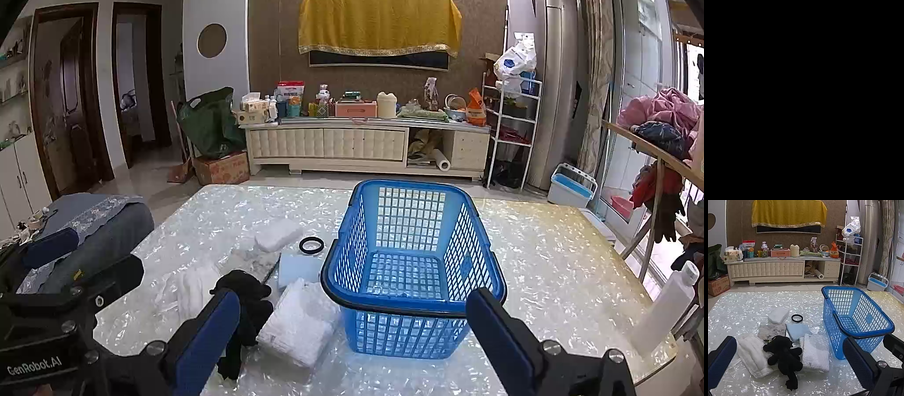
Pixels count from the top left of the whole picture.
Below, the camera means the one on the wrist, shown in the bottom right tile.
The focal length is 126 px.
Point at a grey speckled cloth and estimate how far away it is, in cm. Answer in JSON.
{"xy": [771, 331], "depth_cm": 41.9}
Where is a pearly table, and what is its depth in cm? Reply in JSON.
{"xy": [746, 310], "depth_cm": 53.7}
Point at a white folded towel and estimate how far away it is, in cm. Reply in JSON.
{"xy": [814, 354], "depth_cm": 31.0}
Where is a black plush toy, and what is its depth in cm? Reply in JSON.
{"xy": [785, 355], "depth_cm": 28.8}
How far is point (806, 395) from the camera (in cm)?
23.3
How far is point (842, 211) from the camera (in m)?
1.62
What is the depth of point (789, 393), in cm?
23.9
